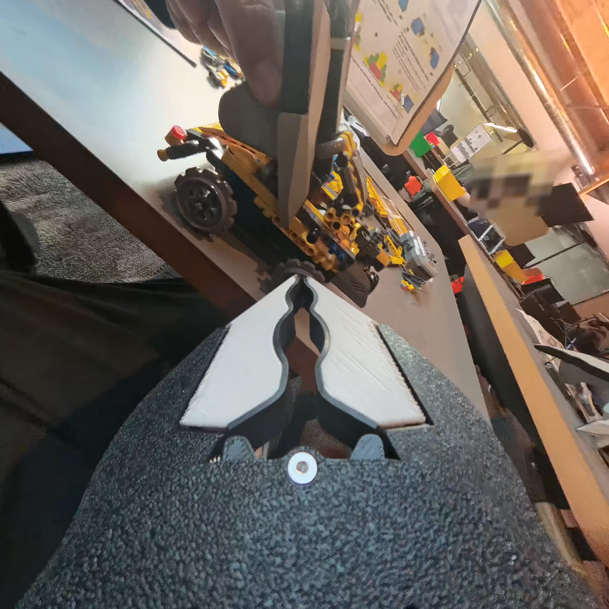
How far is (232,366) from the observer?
0.079 metres

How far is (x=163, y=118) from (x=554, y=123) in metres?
7.685

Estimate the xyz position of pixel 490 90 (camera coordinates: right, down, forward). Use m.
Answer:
(3.405, -3.903, 4.668)

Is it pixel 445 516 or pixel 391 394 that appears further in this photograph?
pixel 391 394

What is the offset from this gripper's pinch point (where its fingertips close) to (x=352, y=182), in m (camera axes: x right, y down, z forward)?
(0.031, -0.063, 0.009)

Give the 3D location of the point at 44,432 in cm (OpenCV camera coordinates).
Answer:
(-15.4, 7.5, 15.1)

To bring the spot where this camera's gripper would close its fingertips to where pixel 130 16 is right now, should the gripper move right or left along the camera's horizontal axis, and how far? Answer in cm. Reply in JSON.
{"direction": "left", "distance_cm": 16.7}

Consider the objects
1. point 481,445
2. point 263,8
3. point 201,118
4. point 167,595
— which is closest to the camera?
point 167,595

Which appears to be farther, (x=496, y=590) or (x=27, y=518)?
(x=27, y=518)

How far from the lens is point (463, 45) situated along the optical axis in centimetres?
434.0

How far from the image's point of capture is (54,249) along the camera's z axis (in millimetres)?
666

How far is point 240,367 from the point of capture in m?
0.079

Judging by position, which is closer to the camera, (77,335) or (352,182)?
(352,182)

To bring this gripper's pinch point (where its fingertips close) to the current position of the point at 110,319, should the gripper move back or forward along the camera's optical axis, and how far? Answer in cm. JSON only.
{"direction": "forward", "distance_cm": 8.1}

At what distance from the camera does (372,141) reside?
1948 millimetres

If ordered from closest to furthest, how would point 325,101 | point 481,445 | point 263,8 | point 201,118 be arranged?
point 481,445, point 263,8, point 325,101, point 201,118

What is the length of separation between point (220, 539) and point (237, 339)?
56 mm

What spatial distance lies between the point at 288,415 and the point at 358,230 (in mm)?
169

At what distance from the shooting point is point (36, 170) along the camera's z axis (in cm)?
73.1

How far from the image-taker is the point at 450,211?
5.513ft

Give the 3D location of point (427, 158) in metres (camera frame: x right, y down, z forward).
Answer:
(1.587, -1.887, 3.307)

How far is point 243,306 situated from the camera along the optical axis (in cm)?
18.3

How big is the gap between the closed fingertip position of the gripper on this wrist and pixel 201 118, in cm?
21.2

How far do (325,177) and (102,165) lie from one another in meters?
0.135

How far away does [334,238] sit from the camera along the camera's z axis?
0.588 feet

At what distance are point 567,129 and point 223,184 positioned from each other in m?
7.714

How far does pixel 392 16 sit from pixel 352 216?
2.051ft
